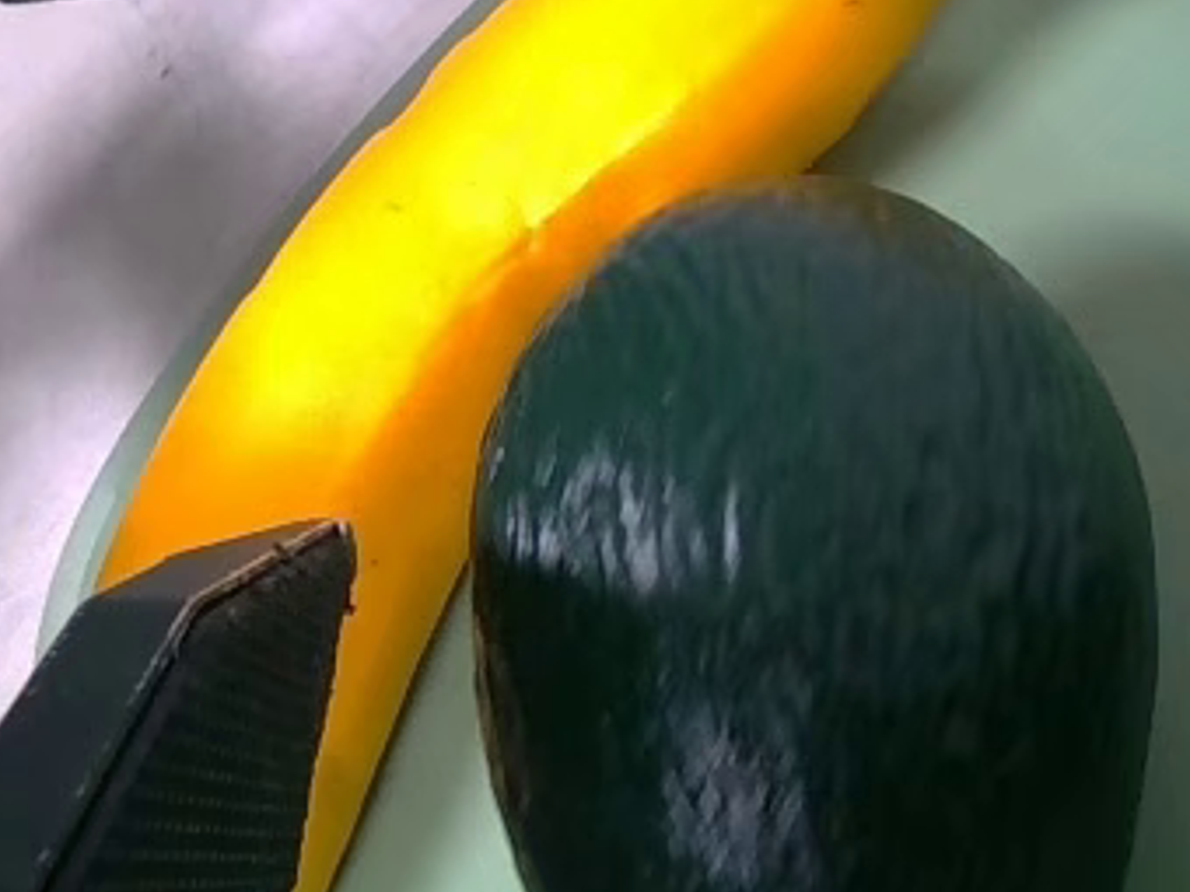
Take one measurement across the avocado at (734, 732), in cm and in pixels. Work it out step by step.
Actual size: about 4.8 cm
Endpoints: (484, 732), (1146, 732)
Apparent size = 1146 - 484 = 662 px
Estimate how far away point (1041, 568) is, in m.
0.093
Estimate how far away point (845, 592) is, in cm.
8.8
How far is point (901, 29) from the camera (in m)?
0.149
